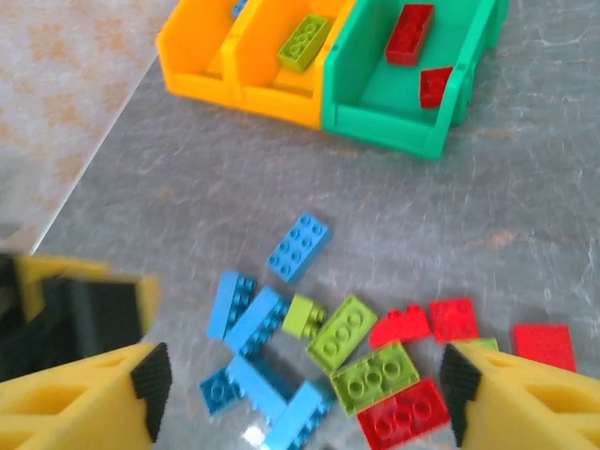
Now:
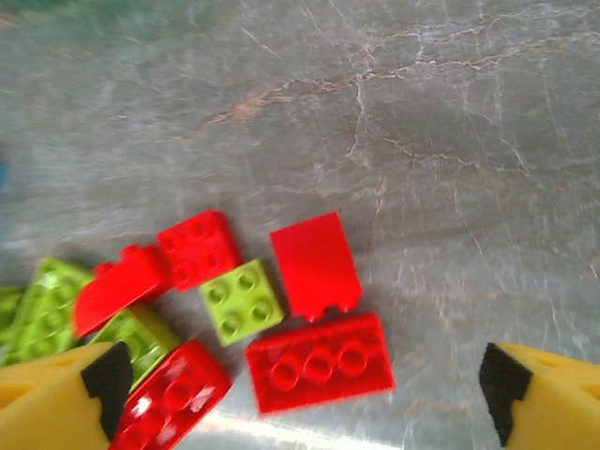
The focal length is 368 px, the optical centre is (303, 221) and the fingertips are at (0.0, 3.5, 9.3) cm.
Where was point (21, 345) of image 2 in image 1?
[318, 342]
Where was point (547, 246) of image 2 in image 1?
out of view
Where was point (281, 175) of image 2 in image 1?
[517, 289]
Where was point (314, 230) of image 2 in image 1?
[549, 334]
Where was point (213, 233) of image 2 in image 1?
[467, 313]
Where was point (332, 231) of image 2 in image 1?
[562, 339]
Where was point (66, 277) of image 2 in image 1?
[357, 311]
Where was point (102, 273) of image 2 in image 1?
[394, 317]
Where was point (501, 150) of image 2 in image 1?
out of view
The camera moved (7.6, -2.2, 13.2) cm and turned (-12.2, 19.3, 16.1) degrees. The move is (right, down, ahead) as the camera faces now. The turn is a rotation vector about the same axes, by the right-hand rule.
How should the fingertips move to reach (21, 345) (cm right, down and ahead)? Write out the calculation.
Match in image 1: (318, 342)
Lens distortion: small
Without the rotation = (318, 342) rotated by (12.2, -19.3, -16.1) degrees = (217, 271)
Disparity in x = 217 − 21 = 196 px
Pixels from centre = 217 − 303 = -86 px
Depth = (focal length × move right − pixels from centre × move ahead) / disparity = (368 × 7.6 − (-86) × 13.2) / 196 = (2796.8 − (-1135.2)) / 196 = 3932 / 196 = 20.1 cm
Right of the camera ≈ -15.7 cm
Down from the camera ≈ 6.8 cm
Offset = (right, down, depth) − fingertips = (-15.7, 6.8, 20.1) − (0.0, 3.5, 9.3) = (-15.7, 3.3, 10.8) cm
If I closed now, would that point be between the fingertips? no
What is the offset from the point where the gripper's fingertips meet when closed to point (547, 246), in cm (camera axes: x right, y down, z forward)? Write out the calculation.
Match in image 1: out of view, so can't triangulate
Depth by eye ≈ 18.0 cm
Right of the camera ≈ 12.1 cm
Down from the camera ≈ 1.2 cm
Offset = (right, down, depth) − fingertips = (12.1, 1.2, 18.0) − (0.0, 3.5, 9.3) = (12.1, -2.3, 8.7) cm
If I closed now, would that point be between the fingertips? no
